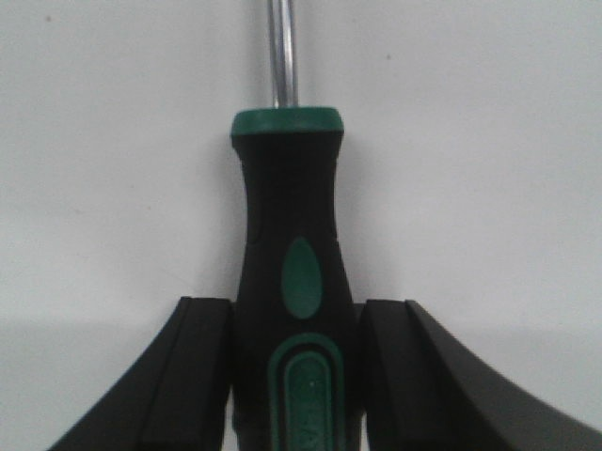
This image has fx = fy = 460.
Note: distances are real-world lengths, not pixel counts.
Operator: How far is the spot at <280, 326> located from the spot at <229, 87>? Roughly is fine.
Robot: 6 cm
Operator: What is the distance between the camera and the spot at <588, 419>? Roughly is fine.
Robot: 13 cm
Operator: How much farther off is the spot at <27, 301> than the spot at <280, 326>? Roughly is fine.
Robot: 2 cm
